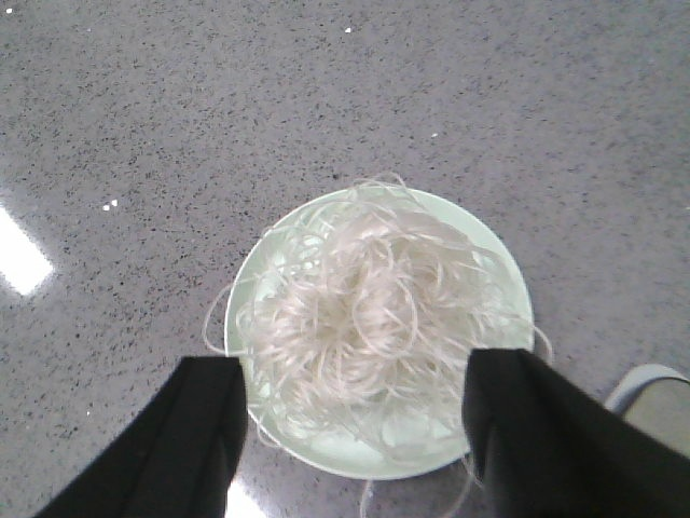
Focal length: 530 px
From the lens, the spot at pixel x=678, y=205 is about 36 cm away.
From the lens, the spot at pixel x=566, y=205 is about 37 cm away.
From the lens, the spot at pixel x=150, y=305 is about 36 cm away.
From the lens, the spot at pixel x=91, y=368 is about 34 cm away.
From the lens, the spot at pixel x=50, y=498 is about 31 cm away.
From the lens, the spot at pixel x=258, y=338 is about 31 cm away.
